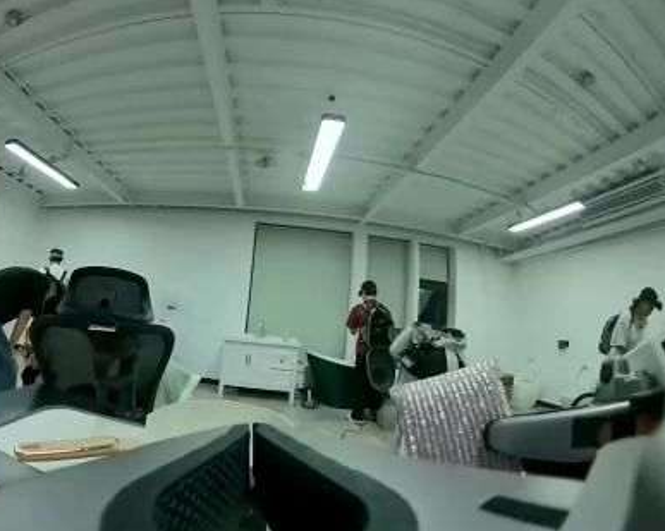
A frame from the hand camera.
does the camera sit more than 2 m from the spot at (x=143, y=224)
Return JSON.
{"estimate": true}
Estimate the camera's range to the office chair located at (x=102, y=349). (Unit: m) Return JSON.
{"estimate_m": 0.60}
